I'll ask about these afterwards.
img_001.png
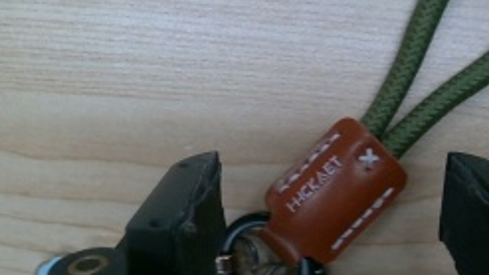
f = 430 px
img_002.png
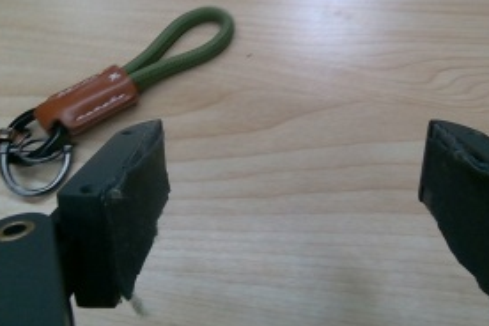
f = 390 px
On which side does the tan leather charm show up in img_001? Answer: right
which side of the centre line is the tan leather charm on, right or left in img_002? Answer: left
